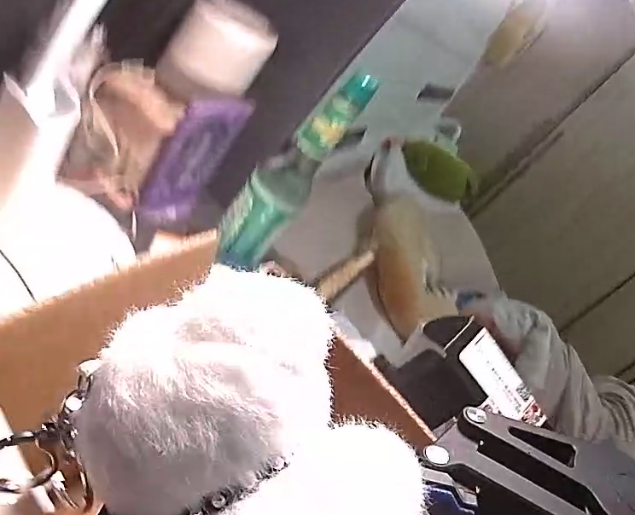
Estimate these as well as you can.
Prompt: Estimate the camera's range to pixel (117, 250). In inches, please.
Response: 17.0

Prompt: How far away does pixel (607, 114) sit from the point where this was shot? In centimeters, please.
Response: 228.1

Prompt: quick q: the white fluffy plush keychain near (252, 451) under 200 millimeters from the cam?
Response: Yes

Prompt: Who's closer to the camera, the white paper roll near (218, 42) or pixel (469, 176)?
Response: white paper roll near (218, 42)

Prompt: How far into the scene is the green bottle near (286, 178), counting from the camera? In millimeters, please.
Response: 418

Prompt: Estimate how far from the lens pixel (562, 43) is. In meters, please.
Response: 2.269

